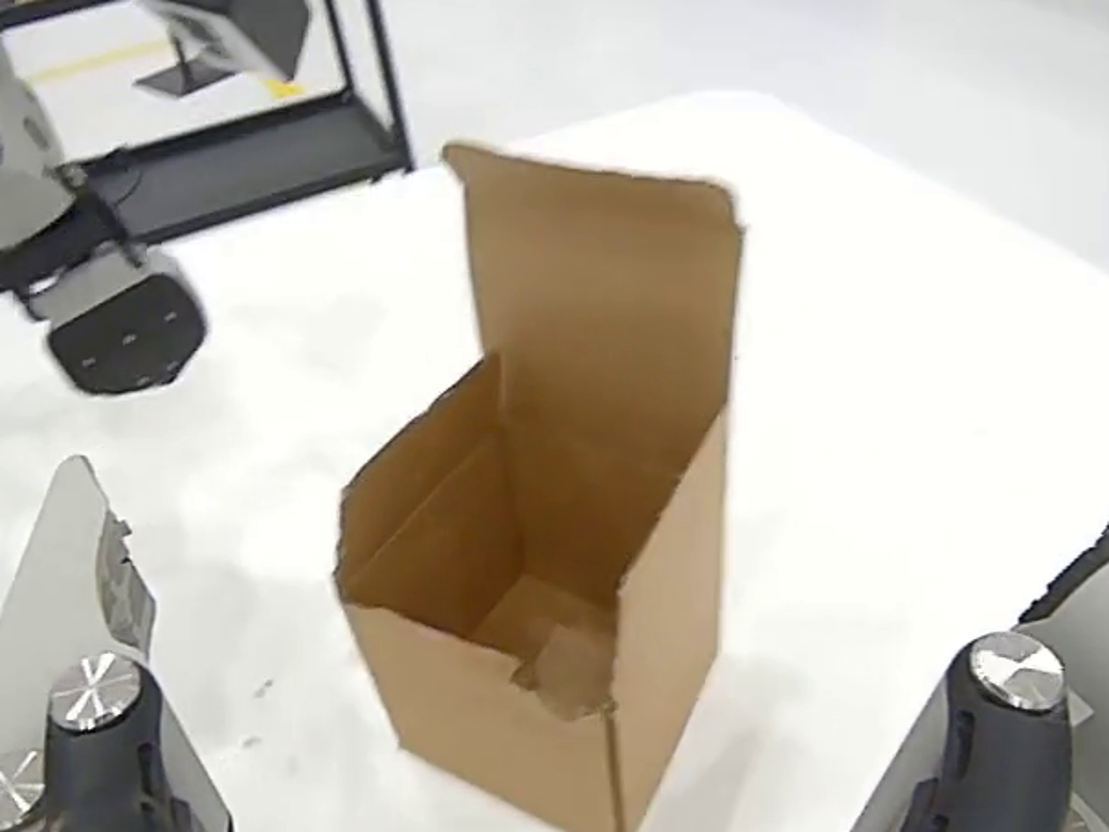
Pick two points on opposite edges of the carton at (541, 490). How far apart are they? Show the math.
True size ≈ 17.9 cm
Edges: (495, 796), (590, 168)
Size in the image = √((590 - 495)² + (796 - 168)²) = 635 px
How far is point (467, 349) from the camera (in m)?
0.443
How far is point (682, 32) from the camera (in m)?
2.385
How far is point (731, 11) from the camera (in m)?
2.481
